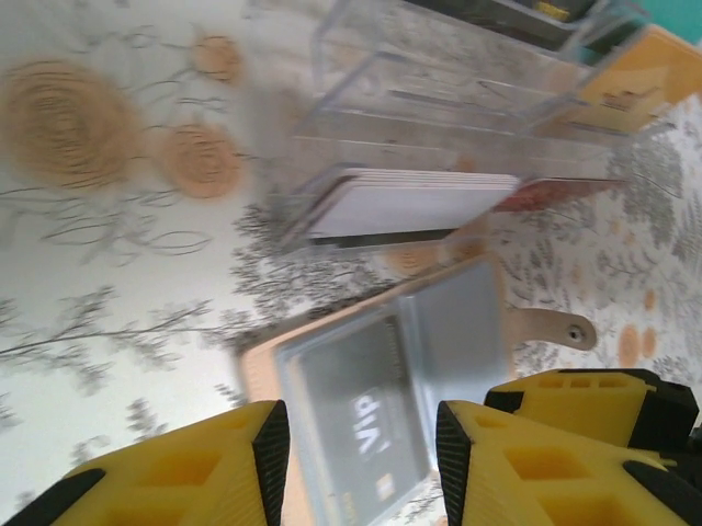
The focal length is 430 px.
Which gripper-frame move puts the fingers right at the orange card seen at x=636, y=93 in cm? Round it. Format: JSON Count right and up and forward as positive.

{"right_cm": 12, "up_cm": 6, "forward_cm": 14}

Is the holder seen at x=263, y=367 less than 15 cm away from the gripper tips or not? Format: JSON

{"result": true}

